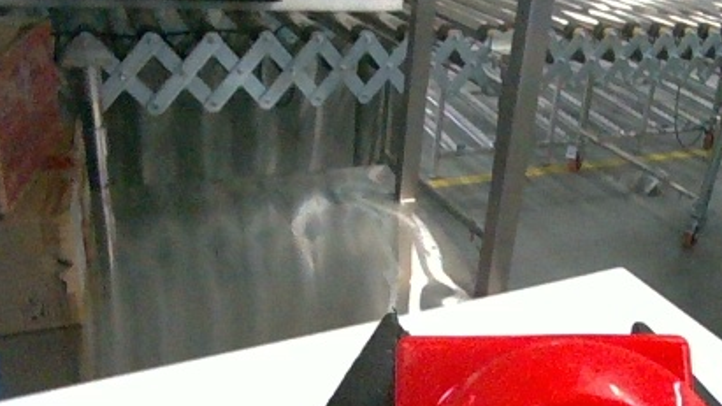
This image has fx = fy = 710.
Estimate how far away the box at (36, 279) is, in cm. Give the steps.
Real size ~ 19.9 cm
Endpoints: (24, 192), (44, 328)
Size in the image = sqrt((44 - 24)**2 + (328 - 192)**2) = 137 px
Depth = focal length * real size / size in the image = 710 * 19.9 / 137 = 103.1 cm
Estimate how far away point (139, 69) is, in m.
1.42
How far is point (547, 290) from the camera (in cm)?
70.9
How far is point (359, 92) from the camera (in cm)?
163.3
